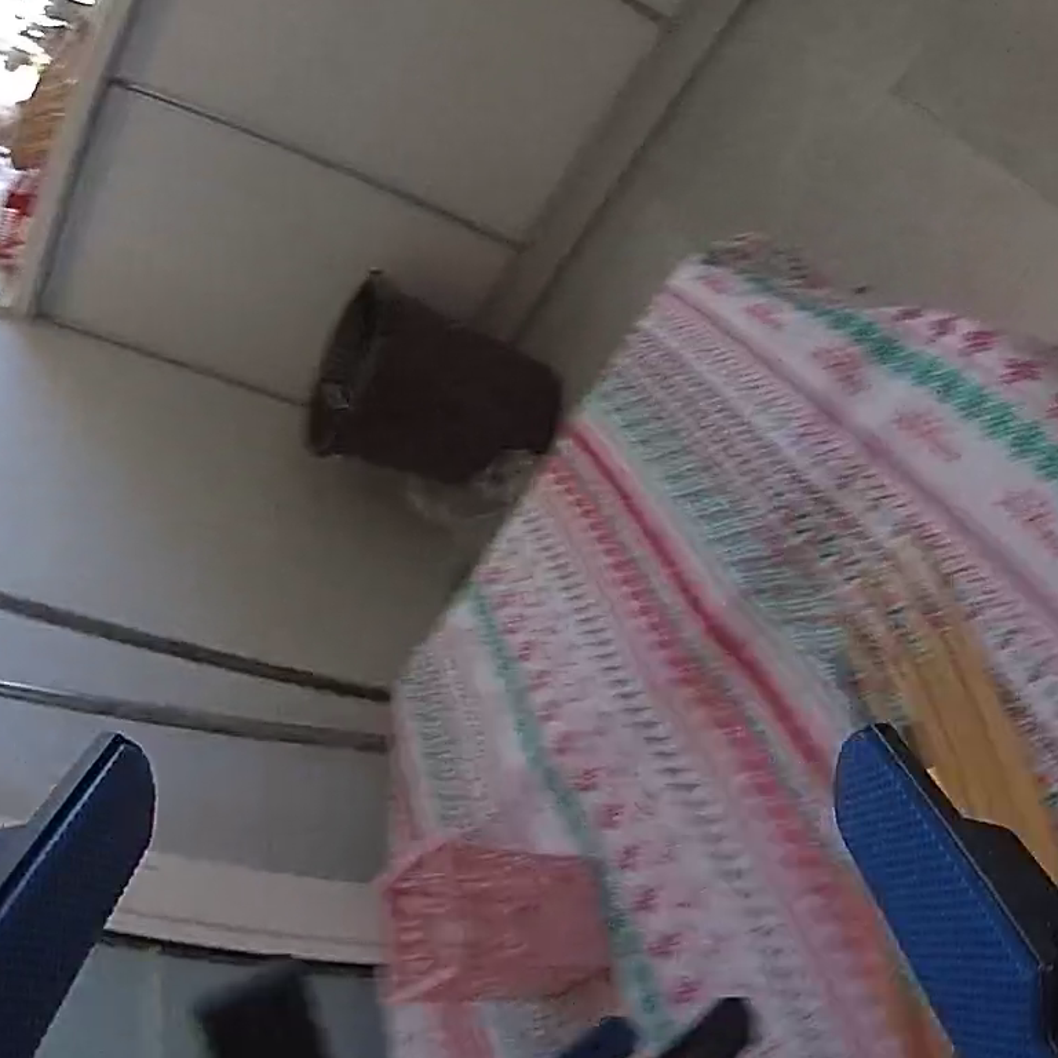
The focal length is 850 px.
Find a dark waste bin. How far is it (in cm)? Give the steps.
Pixel: (429, 394)
Opposite edges: (393, 474), (473, 328)
Apparent size = sqrt((473 - 393)^2 + (474 - 328)^2) = 166 px
True size ≈ 21.7 cm
Depth = focal length * true size / apparent size = 850 * 21.7 / 166 = 111.1 cm
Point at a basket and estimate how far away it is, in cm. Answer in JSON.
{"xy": [496, 918], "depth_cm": 37.5}
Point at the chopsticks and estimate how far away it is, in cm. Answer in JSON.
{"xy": [966, 697], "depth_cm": 27.7}
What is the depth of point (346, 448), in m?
1.07
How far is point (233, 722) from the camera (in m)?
0.76
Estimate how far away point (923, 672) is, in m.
0.30
